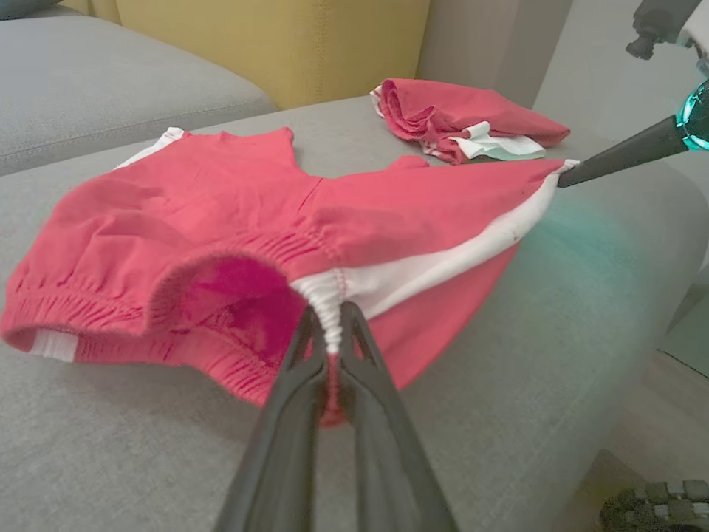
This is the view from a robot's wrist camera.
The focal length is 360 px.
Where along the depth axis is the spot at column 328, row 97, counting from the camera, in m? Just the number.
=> 0.706
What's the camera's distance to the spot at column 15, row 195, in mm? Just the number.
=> 284
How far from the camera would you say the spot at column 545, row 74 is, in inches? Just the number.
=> 35.7
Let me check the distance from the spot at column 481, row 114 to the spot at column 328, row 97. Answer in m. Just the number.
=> 0.386
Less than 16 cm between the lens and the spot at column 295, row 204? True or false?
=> false
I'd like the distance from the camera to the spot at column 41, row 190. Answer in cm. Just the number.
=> 29.2
